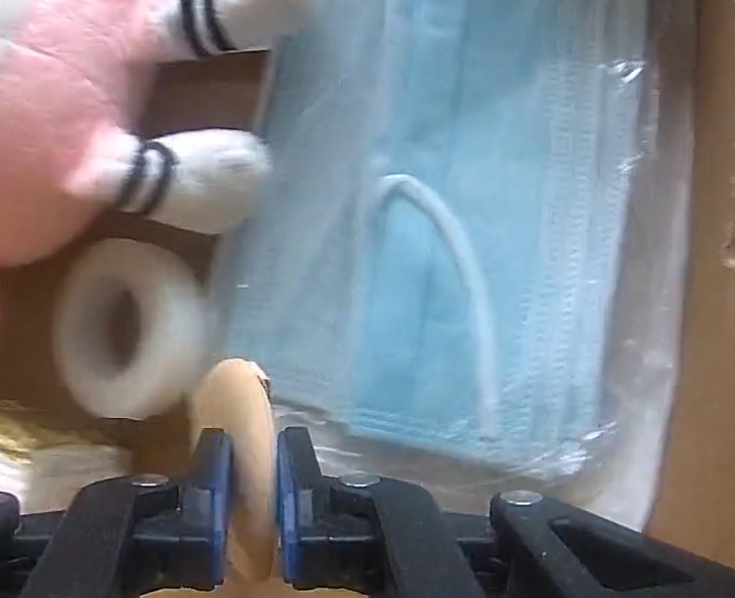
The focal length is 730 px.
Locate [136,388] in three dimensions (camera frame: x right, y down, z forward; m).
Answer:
(-0.059, 0.023, 0.185)

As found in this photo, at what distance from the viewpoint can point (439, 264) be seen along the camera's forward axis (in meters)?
0.175

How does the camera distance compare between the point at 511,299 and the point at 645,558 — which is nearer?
the point at 645,558

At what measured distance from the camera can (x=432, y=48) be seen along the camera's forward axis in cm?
17.6

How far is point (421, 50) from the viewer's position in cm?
17.6

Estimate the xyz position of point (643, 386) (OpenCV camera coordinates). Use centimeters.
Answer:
(6.9, 2.2, 17.6)

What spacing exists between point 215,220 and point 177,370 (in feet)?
0.138

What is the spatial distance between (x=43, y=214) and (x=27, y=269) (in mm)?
52

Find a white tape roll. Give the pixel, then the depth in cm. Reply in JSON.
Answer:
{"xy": [126, 332], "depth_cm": 19.8}

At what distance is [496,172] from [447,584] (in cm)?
12.2

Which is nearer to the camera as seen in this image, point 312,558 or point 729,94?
point 312,558

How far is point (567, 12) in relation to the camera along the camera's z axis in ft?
0.588

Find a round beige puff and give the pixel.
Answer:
(241, 417)

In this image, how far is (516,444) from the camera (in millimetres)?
171

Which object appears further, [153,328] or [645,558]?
[153,328]

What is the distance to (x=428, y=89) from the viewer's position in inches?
6.96

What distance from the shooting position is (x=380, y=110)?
0.582ft

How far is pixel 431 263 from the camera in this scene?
17.6 centimetres

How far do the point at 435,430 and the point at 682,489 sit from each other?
0.195 feet
